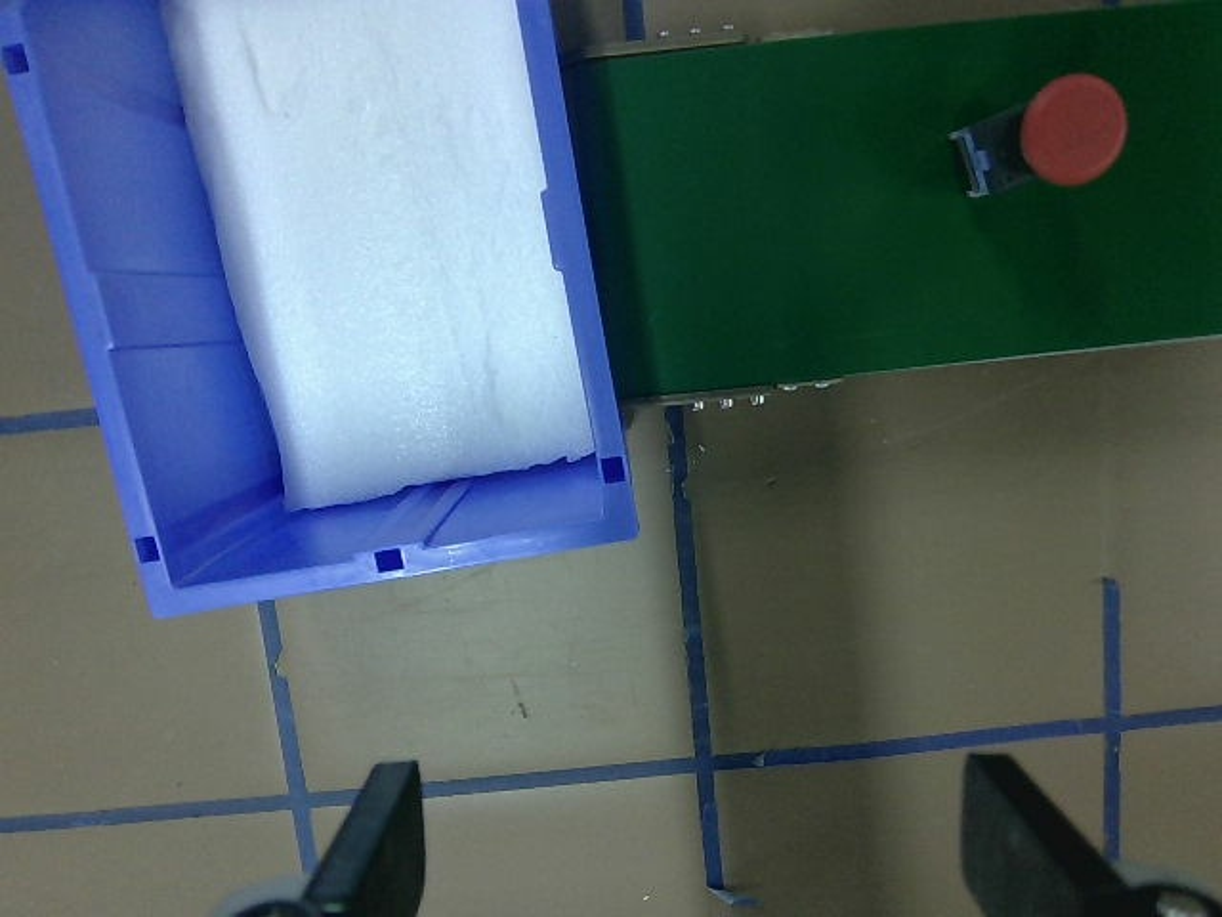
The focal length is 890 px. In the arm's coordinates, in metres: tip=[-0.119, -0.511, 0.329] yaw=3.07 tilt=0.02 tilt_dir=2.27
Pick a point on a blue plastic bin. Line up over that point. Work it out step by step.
Blue plastic bin: pixel (218, 543)
Spot straight below the gripper: (637, 492)
Offset right in the picture ≈ -0.187 m
Offset up in the picture ≈ -0.003 m
Picture right, in the arm's axes = (cos(yaw), sin(yaw)) = (cos(3.07), sin(3.07)) = (-0.997, 0.072)
Picture up, in the arm's axes = (-sin(yaw), cos(yaw)) = (-0.072, -0.997)
Move = offset right × picture right + offset up × picture up = -0.187 × (-0.997, 0.072) + (-0.003) × (-0.072, -0.997) = (0.187, -0.010) m
Target = tip + move = (-0.119, -0.511) + (0.187, -0.010) = (0.068, -0.521) m
Distance to move = √(0.187² + (-0.010)²) = 0.187 m
Lined up to begin with (within 0.02 m)? 0.187 ≥ 0.02, so no
